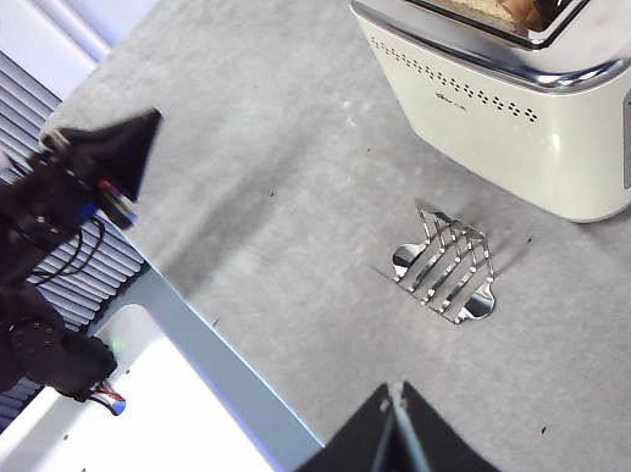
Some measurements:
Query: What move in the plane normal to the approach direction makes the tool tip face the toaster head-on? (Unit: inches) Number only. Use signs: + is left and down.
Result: [-4.2, -2.0]
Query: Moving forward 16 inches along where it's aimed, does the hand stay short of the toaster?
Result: nope
